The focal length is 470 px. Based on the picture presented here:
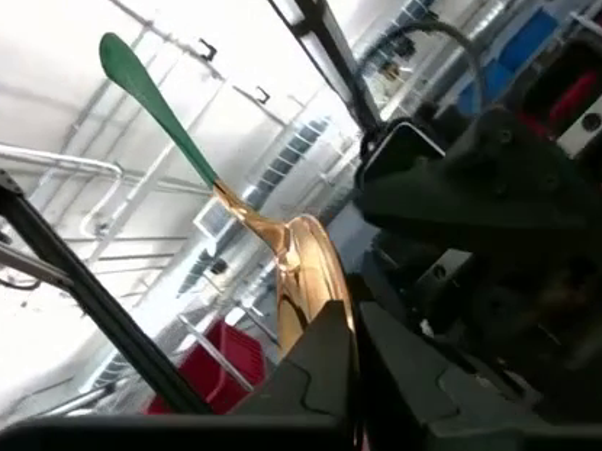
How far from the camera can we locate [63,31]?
226.1 centimetres

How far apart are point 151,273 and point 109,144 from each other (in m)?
1.75

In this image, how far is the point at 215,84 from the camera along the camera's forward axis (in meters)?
3.36

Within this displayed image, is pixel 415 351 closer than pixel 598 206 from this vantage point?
Yes

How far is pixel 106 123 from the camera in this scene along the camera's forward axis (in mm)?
2915

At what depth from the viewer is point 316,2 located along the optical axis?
188.6 centimetres

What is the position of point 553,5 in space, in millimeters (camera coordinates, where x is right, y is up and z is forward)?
(2194, 1914, 4057)

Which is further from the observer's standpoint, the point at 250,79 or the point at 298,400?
the point at 250,79

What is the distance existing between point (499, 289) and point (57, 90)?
8.968ft

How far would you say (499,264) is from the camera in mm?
191

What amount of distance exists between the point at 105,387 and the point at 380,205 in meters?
4.67

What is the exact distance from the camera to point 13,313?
3.24 meters

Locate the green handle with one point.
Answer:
[155, 97]

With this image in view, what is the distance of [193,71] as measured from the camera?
3110 millimetres

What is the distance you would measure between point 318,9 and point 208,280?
3210mm

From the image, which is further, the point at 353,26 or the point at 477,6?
the point at 477,6

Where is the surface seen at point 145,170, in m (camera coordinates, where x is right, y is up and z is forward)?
(-1.139, 0.404, 3.475)

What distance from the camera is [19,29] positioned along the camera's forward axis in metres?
2.10
